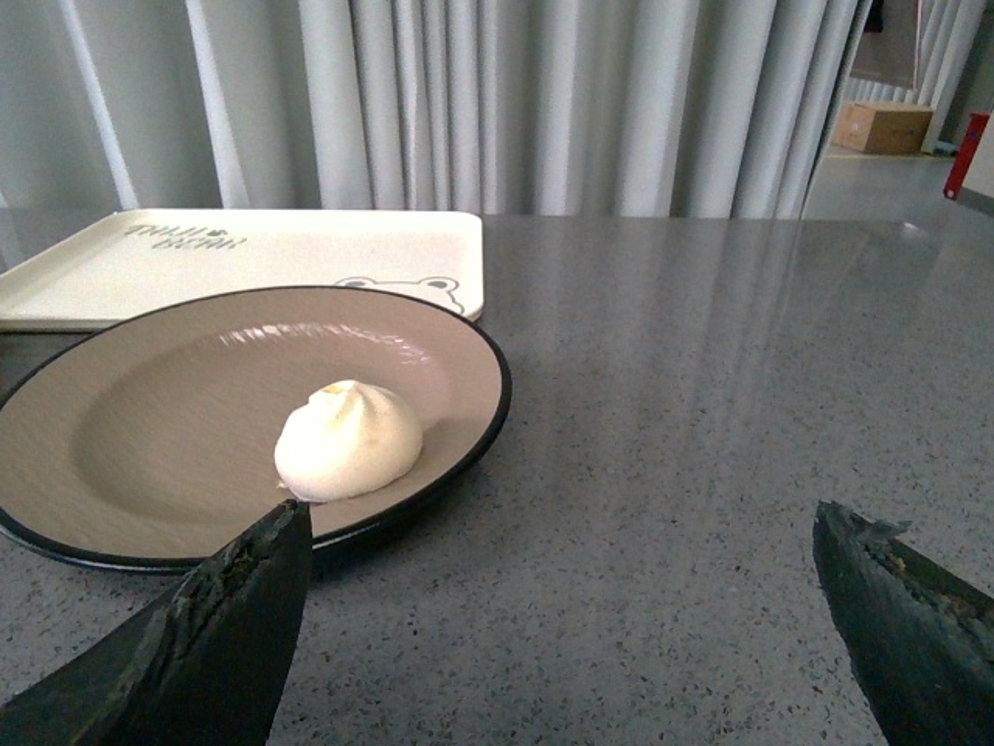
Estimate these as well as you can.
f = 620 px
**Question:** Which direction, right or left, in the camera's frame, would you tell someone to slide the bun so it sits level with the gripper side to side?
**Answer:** Right

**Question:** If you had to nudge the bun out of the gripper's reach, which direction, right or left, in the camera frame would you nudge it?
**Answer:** Left

